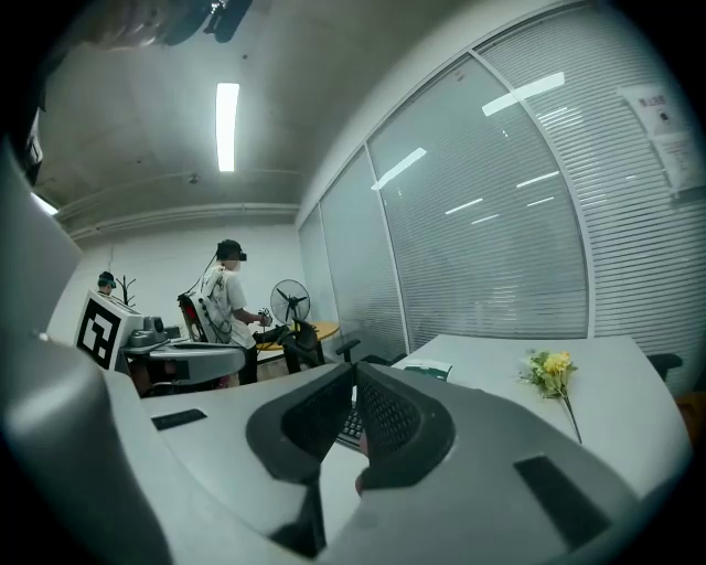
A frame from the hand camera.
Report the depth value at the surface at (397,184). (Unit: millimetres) The camera is 1071 millimetres from the surface at (397,184).
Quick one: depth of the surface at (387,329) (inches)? The surface at (387,329) sits about 53.6 inches away.
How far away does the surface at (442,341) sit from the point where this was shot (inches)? Maybe 33.0 inches.
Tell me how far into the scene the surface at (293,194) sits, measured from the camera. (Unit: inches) It's roughly 116.1 inches from the lens.
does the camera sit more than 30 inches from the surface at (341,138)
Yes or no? yes
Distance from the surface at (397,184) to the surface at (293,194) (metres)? Around 2.609 metres, point to point.
